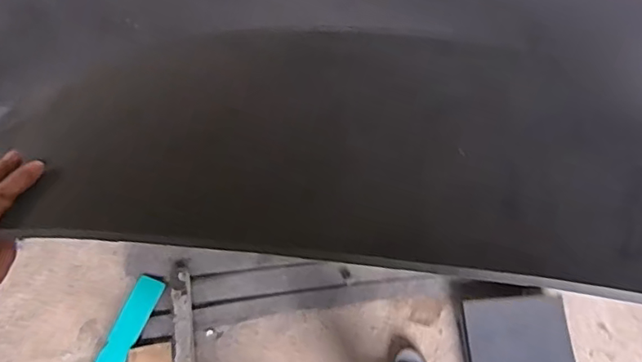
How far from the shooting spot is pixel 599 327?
1.450 m

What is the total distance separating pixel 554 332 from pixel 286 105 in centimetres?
119.1

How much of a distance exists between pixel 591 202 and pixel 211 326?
1275mm

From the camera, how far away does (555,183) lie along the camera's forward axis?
17.65 inches

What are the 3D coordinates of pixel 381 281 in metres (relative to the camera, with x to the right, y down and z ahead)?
(0.178, 0.290, 1.504)

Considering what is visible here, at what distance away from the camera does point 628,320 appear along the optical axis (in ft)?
4.661

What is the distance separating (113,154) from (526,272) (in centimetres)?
39.4

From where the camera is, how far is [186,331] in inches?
58.66

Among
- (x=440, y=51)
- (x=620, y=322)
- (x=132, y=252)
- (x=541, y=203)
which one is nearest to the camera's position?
(x=541, y=203)

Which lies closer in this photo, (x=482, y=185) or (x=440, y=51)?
(x=482, y=185)

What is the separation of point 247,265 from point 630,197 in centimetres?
125.1

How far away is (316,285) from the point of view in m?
1.534

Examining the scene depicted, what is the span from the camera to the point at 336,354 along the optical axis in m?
1.472

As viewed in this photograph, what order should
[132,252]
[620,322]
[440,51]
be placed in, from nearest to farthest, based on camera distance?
1. [440,51]
2. [620,322]
3. [132,252]

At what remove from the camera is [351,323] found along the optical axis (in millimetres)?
1496

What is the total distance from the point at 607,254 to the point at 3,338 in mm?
1590

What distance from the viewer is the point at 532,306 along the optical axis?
4.649 feet

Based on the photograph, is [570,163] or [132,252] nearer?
[570,163]

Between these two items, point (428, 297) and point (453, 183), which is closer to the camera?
point (453, 183)

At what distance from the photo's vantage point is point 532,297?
142.5cm

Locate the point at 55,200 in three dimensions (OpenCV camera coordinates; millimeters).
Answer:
(-234, 17, 484)

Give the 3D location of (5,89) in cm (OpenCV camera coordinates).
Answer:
(-59.2, -17.3, 102.7)

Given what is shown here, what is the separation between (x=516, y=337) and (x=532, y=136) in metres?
1.094
